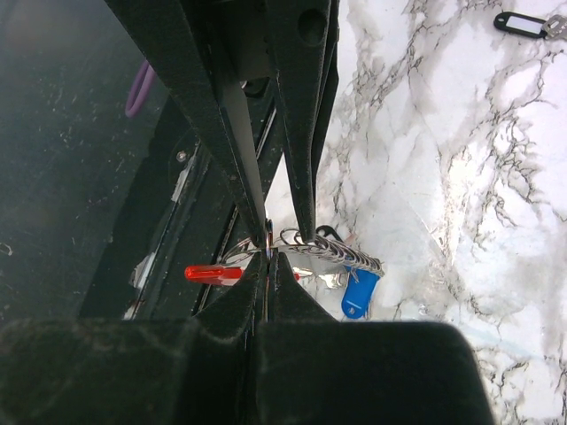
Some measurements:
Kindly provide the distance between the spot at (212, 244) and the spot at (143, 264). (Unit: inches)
3.0

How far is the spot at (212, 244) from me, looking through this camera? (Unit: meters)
0.348

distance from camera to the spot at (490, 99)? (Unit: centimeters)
31.7

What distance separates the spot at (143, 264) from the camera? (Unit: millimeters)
357

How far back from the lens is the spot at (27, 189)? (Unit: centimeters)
42.1

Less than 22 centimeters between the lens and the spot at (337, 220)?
No.

